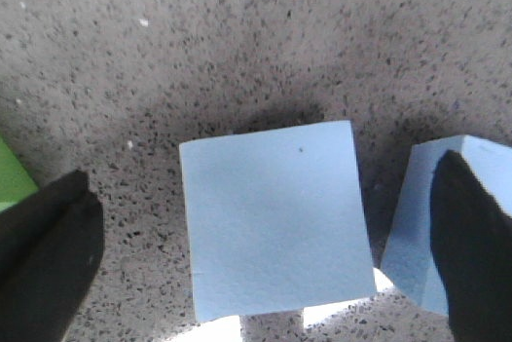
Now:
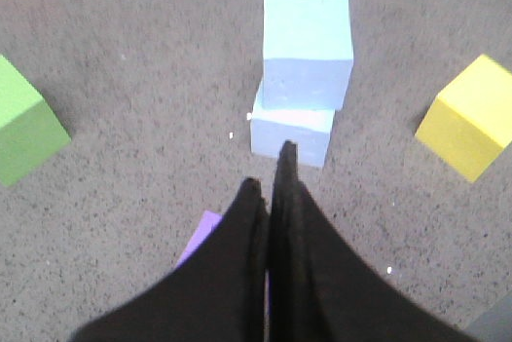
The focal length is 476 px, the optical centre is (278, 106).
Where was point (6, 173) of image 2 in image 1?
out of view
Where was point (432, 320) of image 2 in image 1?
on the gripper
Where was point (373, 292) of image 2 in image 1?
on the gripper
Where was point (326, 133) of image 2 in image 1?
out of view
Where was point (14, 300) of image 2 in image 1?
out of view
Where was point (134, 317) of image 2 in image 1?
on the gripper
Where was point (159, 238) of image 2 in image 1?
out of view
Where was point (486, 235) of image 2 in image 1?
out of view
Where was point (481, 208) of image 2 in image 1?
out of view
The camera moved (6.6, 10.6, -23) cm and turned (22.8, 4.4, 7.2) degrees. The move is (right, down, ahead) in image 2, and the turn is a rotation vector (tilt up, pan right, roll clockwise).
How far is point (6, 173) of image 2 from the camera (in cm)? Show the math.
In image 1: out of view, so can't triangulate
Estimated depth ≈ 36.6 cm
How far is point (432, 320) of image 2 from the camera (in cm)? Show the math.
In image 1: it moves with the camera, so can't triangulate
Estimated depth ≈ 6.6 cm
